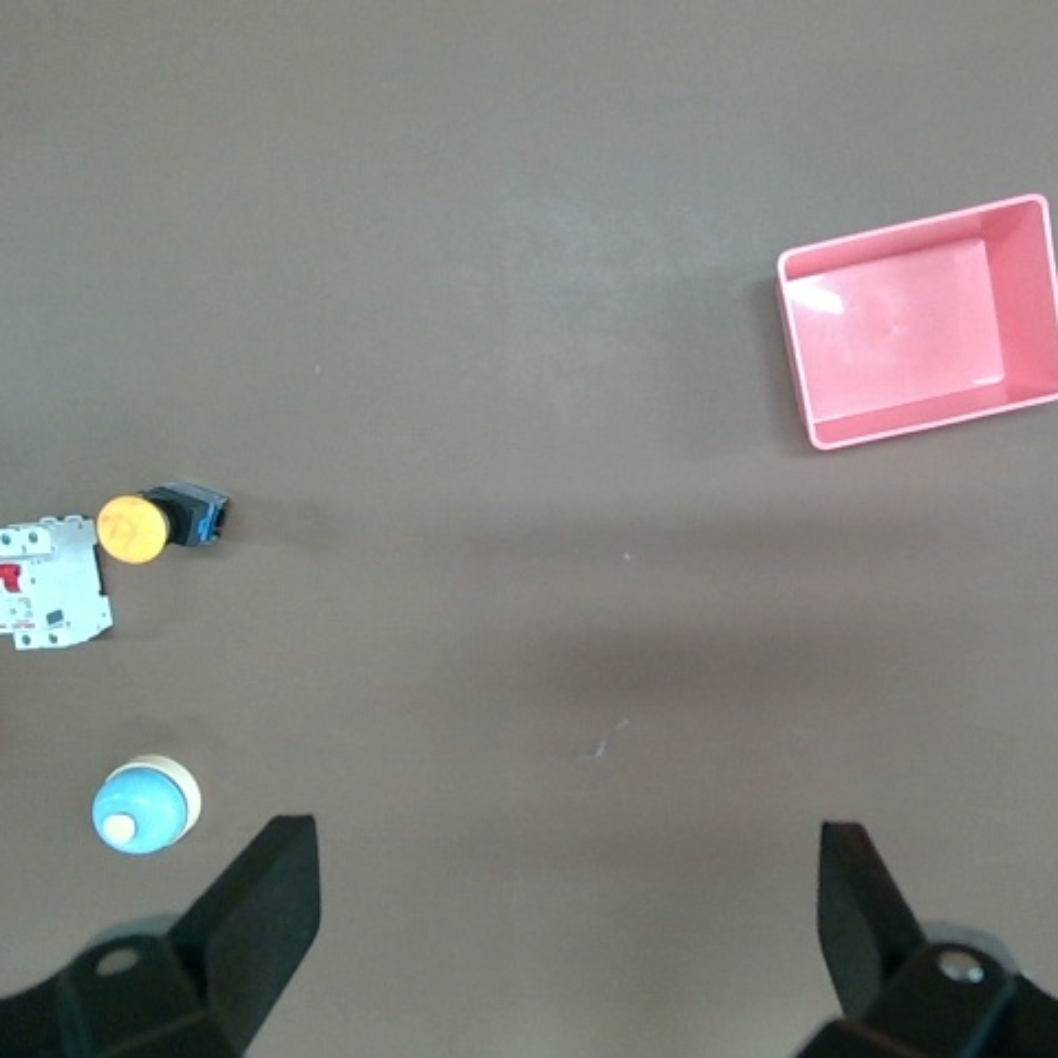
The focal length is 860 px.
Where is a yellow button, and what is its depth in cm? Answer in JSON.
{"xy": [131, 523], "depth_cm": 47.8}
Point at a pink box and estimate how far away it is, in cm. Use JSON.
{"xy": [924, 325], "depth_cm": 52.0}
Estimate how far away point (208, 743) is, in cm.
58.6
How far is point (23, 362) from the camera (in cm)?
54.4
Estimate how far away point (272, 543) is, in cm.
56.0
